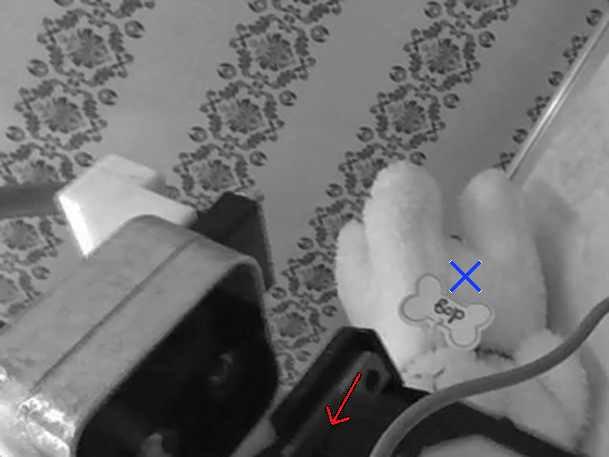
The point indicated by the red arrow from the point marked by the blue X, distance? ~29.8 centimetres
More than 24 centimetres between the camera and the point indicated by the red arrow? Nope.
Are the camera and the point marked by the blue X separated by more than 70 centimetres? Nope.
